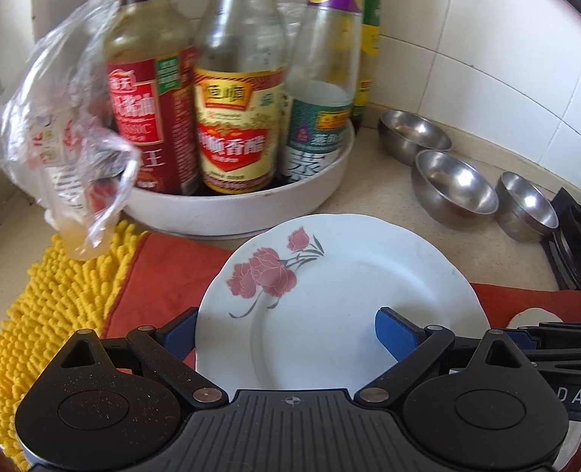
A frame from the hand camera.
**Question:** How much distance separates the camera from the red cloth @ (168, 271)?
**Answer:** 20.1 centimetres

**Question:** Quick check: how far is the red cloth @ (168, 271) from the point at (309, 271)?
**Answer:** 10.9 centimetres

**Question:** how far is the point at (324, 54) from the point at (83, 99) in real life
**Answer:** 17.2 centimetres

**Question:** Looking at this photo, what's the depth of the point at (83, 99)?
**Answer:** 13.8 centimetres

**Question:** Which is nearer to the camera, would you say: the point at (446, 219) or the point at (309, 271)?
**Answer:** the point at (309, 271)

